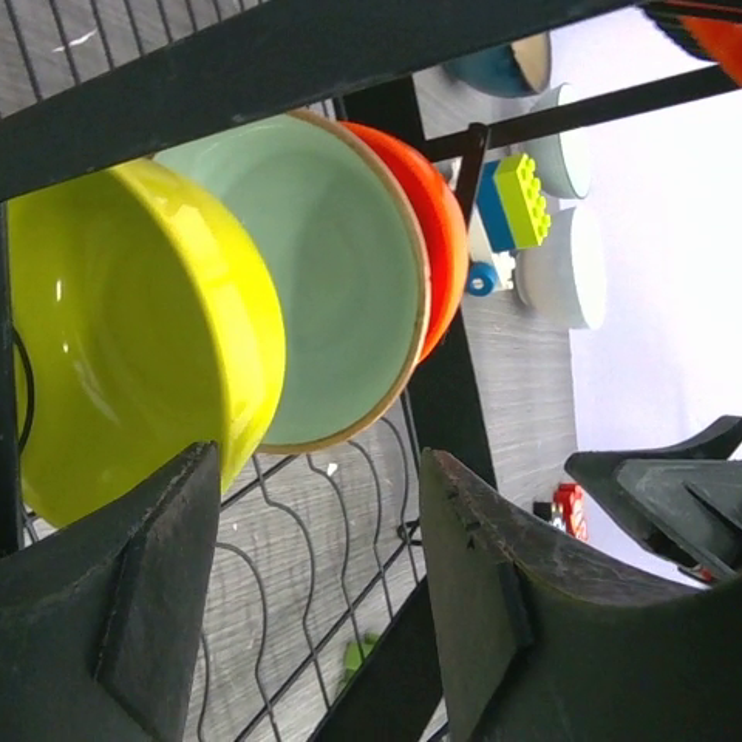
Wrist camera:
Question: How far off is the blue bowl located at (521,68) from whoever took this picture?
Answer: 20.0 inches

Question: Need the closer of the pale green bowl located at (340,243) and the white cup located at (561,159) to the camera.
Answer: the pale green bowl

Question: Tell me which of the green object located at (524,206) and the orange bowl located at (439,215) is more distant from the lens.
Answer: the green object

